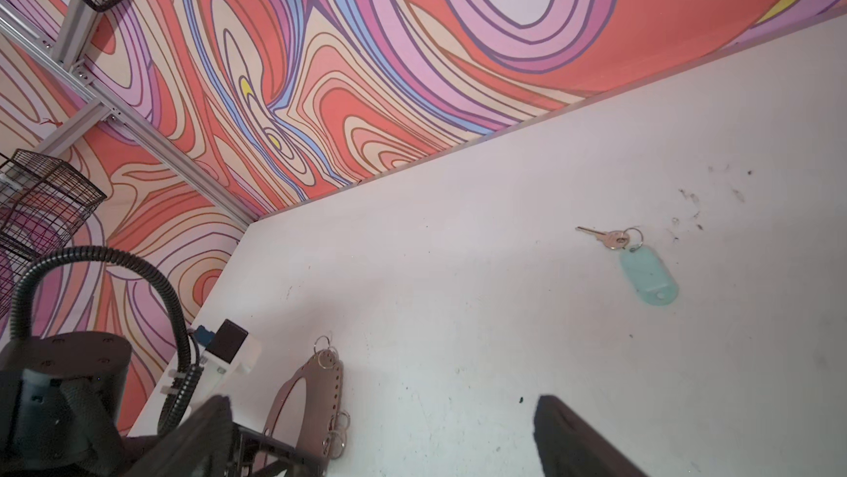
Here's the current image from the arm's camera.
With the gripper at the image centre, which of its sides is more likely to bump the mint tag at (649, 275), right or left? right
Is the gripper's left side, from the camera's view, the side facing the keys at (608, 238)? no
